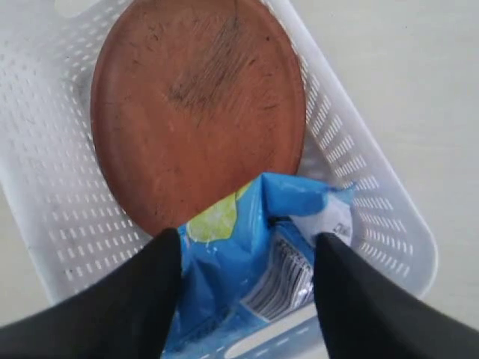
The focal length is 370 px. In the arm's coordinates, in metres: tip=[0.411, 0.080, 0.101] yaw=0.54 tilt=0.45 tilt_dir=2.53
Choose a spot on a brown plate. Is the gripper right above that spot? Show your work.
Brown plate: at (198, 110)
Where the gripper would land: (244, 267)
Gap right in the image: about -0.041 m
Gap up in the image: about 0.068 m
Image right, in the arm's axes = (cos(yaw), sin(yaw)) = (cos(0.54), sin(0.54)) = (0.858, 0.514)
Image up, in the arm's axes = (-sin(yaw), cos(yaw)) = (-0.514, 0.858)
Move = gap right * image right + gap up * image up = -0.041 * (0.858, 0.514) + 0.068 * (-0.514, 0.858) = (-0.070, 0.037) m
New position = tip + move = (0.411, 0.080) + (-0.070, 0.037) = (0.341, 0.117) m
Length of the move = sqrt((-0.070)^2 + 0.037^2) = 0.079 m
Lined up (within 0.02 m)? 0.079 >= 0.02, so no
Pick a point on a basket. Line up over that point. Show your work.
Basket: at (52, 143)
Where the gripper would land: (244, 267)
Gap right in the image: about -0.116 m
Gap up in the image: about 0.046 m
Image right, in the arm's axes = (cos(yaw), sin(yaw)) = (cos(0.54), sin(0.54)) = (0.858, 0.514)
Image up, in the arm's axes = (-sin(yaw), cos(yaw)) = (-0.514, 0.858)
Move = gap right * image right + gap up * image up = -0.116 * (0.858, 0.514) + 0.046 * (-0.514, 0.858) = (-0.123, -0.020) m
New position = tip + move = (0.411, 0.080) + (-0.123, -0.020) = (0.288, 0.060) m
Length of the move = sqrt((-0.123)^2 + (-0.020)^2) = 0.125 m
Lined up to begin with (within 0.02 m)? 0.125 >= 0.02, so no
